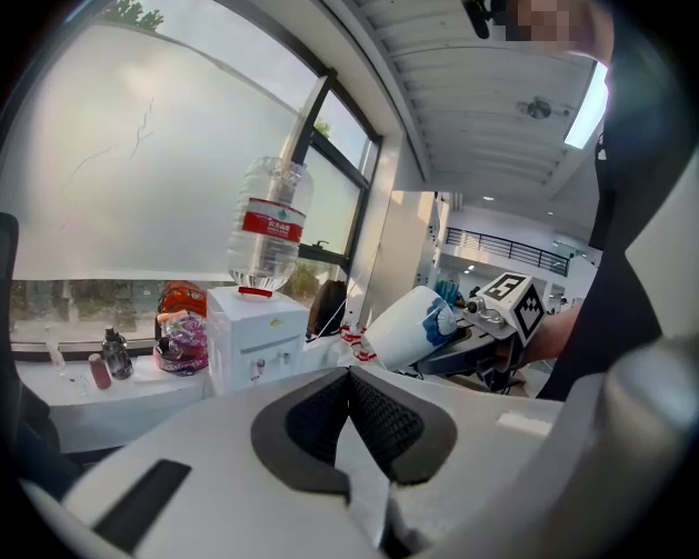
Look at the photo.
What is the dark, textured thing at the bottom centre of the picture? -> It is a pair of black gripper fingers with a textured inner surface.
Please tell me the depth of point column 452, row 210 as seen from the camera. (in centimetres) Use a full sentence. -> The estimated depth of point column 452, row 210 from the camera is 690.9 cm.
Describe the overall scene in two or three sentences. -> This is a wide-angle indoor view from a gripper, in a bright room with large windows on the left and a white ridged ceiling. Various items, including bottles and bags, sit along the window ledge beside some drinking-water equipment. On the right, a person in dark clothing stands close by, near a device carrying black-and-white square markers.
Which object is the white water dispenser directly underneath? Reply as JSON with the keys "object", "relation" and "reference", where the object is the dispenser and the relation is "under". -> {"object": "white water dispenser", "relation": "under", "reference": "large clear water bottle"}
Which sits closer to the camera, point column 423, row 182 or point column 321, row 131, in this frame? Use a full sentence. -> Point column 423, row 182 and point column 321, row 131 differ in depth, and the closer of them is point column 321, row 131.
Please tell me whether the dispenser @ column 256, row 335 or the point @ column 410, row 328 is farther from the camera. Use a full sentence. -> Given the dispenser @ column 256, row 335 and the point @ column 410, row 328, the farther one from the lens is the dispenser.
